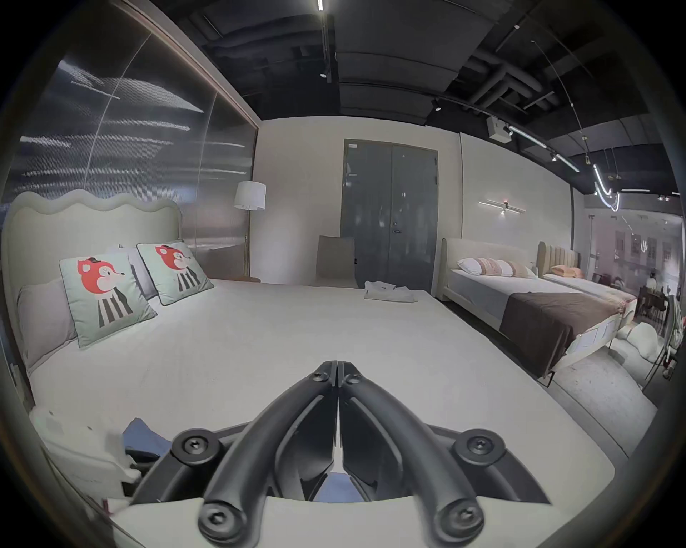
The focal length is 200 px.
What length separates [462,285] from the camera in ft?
7.493

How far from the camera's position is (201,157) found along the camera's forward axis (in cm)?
151.4

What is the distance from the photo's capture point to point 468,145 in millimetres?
2517

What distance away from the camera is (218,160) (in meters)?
1.810

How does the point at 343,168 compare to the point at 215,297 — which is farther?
the point at 343,168

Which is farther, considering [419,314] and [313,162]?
[313,162]

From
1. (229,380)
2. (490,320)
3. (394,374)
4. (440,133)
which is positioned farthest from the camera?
(440,133)

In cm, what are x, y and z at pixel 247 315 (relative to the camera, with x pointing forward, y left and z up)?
(79.7, 40.7, -17.4)

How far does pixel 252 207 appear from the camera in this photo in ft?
7.026

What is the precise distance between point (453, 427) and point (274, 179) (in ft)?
10.465

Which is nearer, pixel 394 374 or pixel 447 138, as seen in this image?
pixel 394 374

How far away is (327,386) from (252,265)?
3.095 metres

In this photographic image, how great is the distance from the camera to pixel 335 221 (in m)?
2.809

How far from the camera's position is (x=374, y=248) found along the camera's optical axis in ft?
9.480

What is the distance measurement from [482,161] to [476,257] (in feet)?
5.600

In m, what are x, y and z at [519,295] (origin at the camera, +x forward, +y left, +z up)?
(1.316, -1.527, -0.174)

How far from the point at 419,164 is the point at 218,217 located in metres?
2.878

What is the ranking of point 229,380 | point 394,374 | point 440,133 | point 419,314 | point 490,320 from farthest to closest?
1. point 440,133
2. point 490,320
3. point 419,314
4. point 394,374
5. point 229,380

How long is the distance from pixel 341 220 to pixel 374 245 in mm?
591

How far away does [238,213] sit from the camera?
2479mm

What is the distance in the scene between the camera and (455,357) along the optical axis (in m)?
0.546

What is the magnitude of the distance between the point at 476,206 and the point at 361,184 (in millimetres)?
1890

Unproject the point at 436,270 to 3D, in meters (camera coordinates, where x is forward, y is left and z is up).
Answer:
(2.941, -1.448, 0.071)
